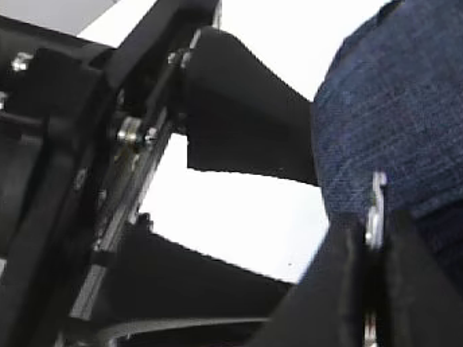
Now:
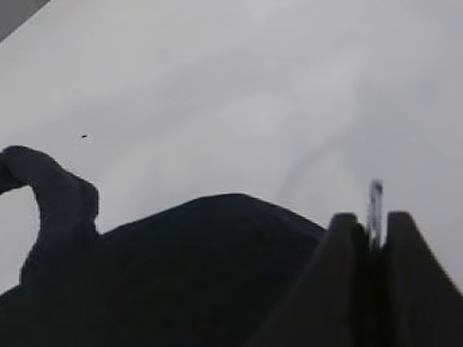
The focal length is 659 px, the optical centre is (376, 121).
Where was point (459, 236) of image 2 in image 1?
out of view
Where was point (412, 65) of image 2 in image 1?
out of view
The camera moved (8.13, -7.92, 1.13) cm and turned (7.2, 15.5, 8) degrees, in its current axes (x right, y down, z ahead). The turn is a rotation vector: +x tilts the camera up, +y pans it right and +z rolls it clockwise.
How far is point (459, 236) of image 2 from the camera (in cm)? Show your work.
Match in image 1: out of view, so can't triangulate
Depth ~ 35.1 cm
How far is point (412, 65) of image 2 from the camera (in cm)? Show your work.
Match in image 1: out of view, so can't triangulate
Depth ~ 45.4 cm
